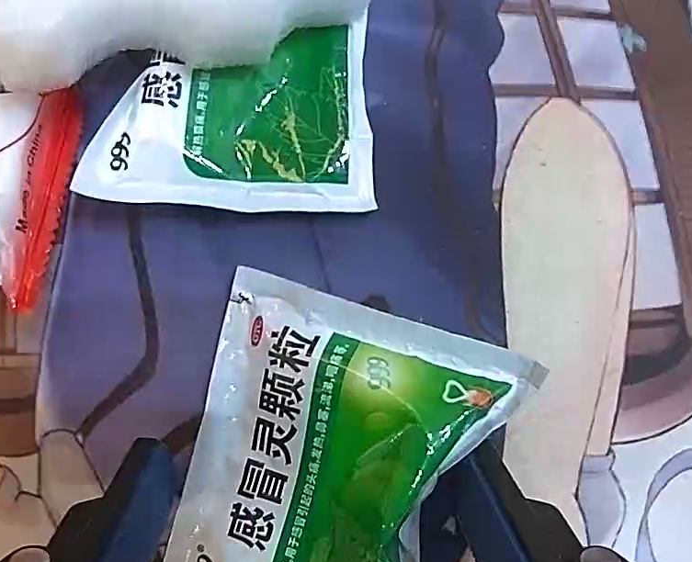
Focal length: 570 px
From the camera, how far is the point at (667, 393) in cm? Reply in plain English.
The distance between the lens and the point at (667, 393) is 13.0 cm.
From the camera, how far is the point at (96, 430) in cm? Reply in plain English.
The distance between the lens and the point at (96, 430) is 12.2 cm.
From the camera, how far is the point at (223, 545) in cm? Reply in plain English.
The distance between the lens and the point at (223, 545) is 11.4 cm.
